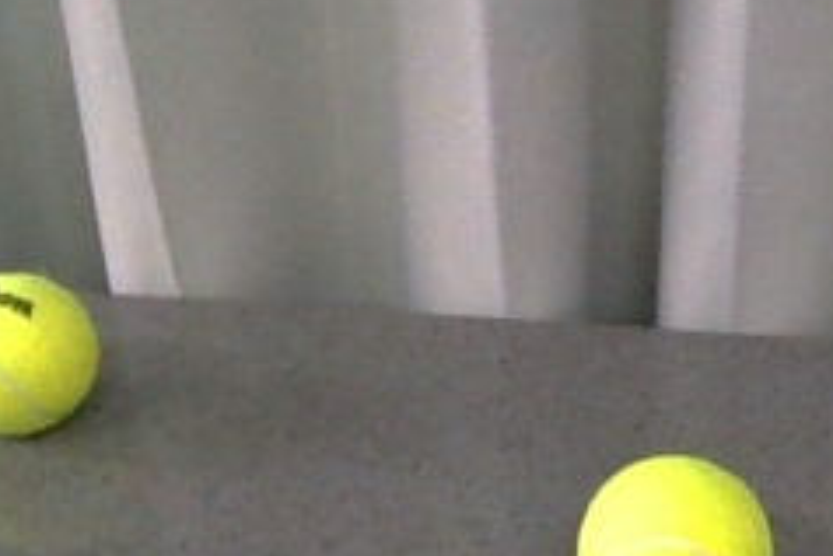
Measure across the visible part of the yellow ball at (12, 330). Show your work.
True size ~ 6.8 cm
Opposite edges: (12, 274), (12, 435)
Size in pixels = 435 - 274 = 161 px
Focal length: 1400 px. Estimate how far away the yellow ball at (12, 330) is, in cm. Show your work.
Distance from the camera = focal length * true size / size in pixels = 1400 * 6.8 / 161 = 59.1 cm
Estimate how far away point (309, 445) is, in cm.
60.3
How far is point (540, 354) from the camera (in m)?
0.670
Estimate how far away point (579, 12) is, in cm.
62.9
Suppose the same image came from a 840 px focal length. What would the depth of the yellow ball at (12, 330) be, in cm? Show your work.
Distance from the camera = focal length * true size / size in pixels = 840 * 6.8 / 161 = 35.5 cm
